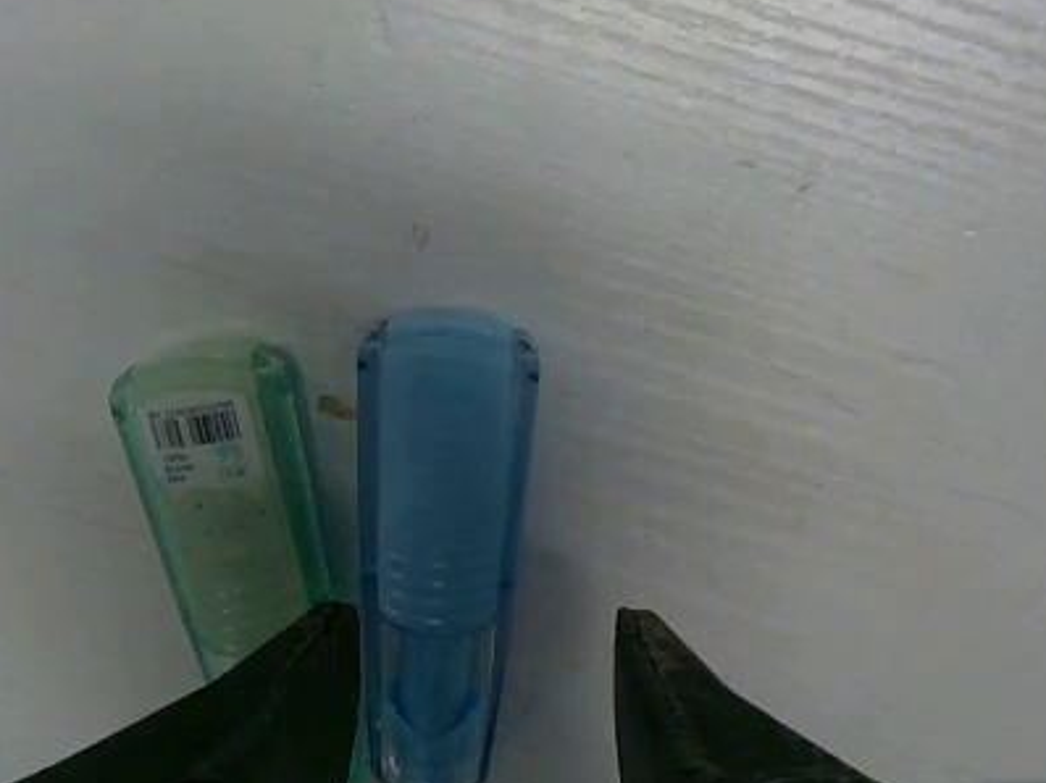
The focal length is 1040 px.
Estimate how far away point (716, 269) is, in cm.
15.6
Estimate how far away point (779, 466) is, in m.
0.17
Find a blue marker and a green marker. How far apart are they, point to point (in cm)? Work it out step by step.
Blue marker: pixel (445, 532), depth ~ 15.6 cm
Green marker: pixel (219, 492), depth ~ 15.7 cm
Difference across the image ~ 3.5 cm
Depth difference = 15.7 - 15.6 = 0.1 cm
Straight-line distance = sqrt(difference across the image**2 + depth difference**2) = sqrt(3.5**2 + 0.1**2) = 3.5 cm
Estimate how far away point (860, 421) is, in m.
0.16
